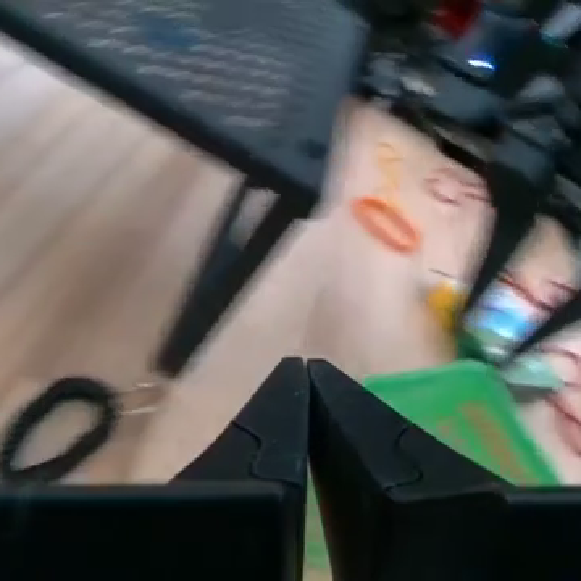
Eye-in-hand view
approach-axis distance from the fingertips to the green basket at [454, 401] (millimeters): 158
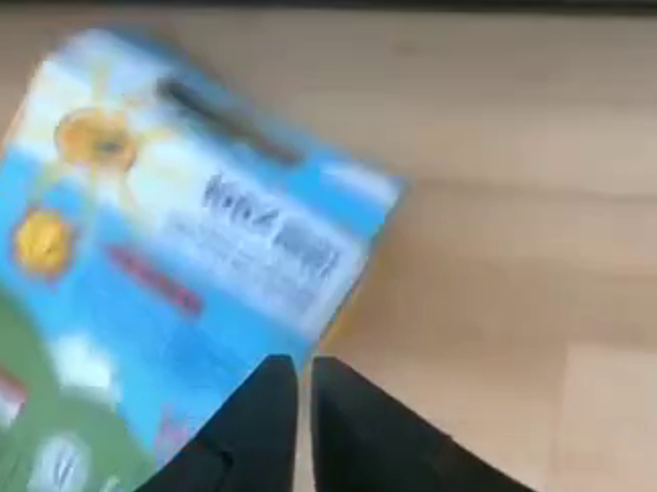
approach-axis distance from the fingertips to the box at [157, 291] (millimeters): 17
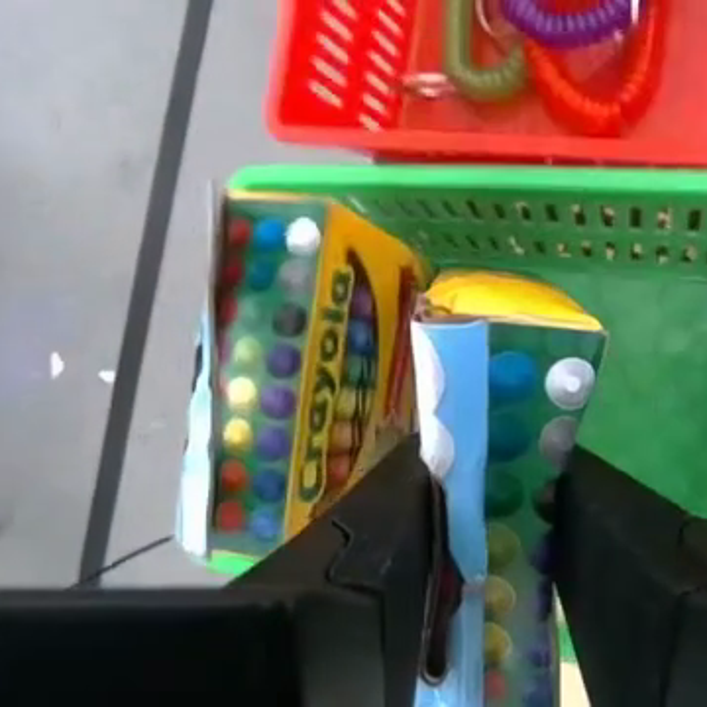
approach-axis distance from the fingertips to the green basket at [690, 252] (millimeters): 78
